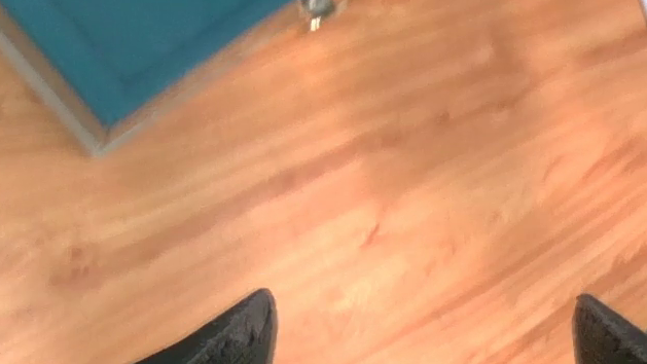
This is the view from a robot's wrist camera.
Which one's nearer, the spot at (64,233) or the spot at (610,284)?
The spot at (64,233).
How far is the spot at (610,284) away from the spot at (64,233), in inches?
17.3 in.
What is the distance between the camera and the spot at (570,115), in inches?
22.2 in.
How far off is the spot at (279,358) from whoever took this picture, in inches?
18.3 in.
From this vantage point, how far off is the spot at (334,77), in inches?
19.3 in.
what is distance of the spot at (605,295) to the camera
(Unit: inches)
22.3 in.
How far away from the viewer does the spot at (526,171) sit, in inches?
21.4 in.
